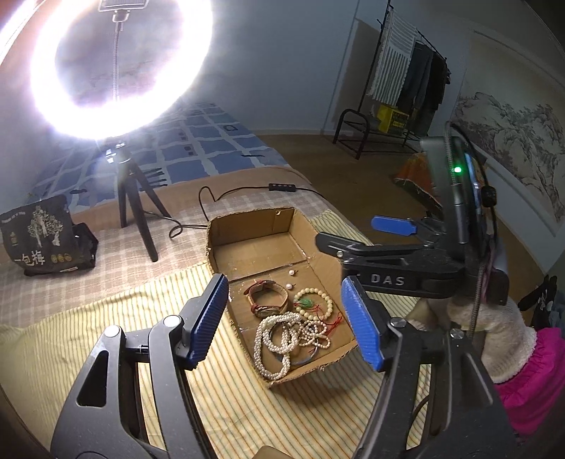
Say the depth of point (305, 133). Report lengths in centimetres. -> 203.3 cm
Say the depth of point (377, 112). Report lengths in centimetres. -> 188.1 cm
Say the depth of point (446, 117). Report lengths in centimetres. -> 216.3 cm
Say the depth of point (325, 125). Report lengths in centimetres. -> 205.8 cm
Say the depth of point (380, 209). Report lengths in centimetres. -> 124.9 cm
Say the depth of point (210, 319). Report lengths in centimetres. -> 8.9 cm
